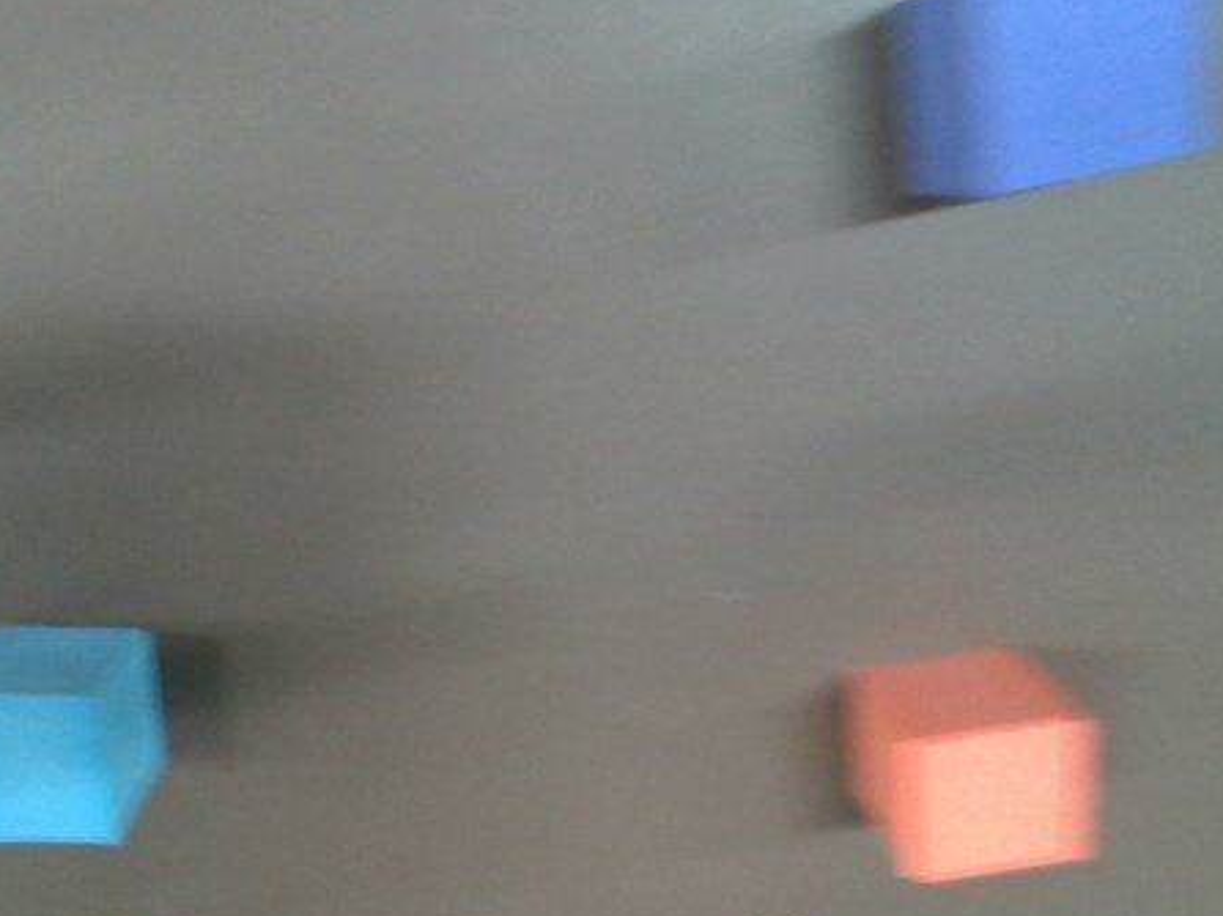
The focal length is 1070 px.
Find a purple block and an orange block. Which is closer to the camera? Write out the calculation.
Purple block: at (1057, 58), depth ≈ 29.0 cm
Orange block: at (974, 763), depth ≈ 37.7 cm
Depths: 29.0 < 37.7
Closer to the camera: purple block
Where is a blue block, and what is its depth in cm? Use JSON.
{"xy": [42, 733], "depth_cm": 36.7}
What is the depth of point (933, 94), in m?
0.324
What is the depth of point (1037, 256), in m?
0.367
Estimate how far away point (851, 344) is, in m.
0.378
